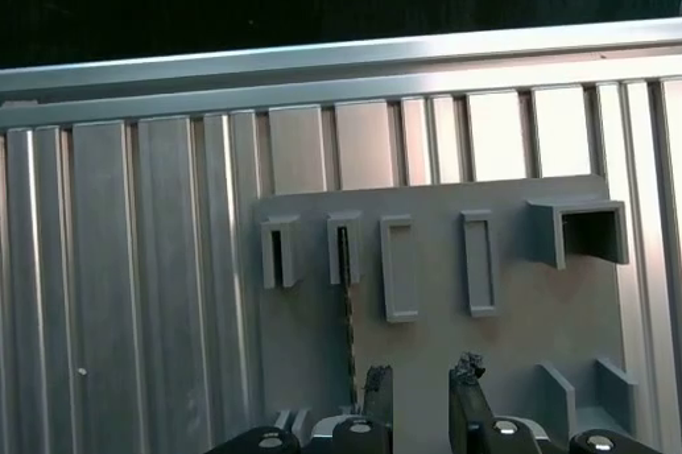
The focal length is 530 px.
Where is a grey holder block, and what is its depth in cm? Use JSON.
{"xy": [579, 223], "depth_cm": 30.5}
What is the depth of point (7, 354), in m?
0.305
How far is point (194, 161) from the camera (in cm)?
31.3
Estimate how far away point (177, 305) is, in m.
0.307
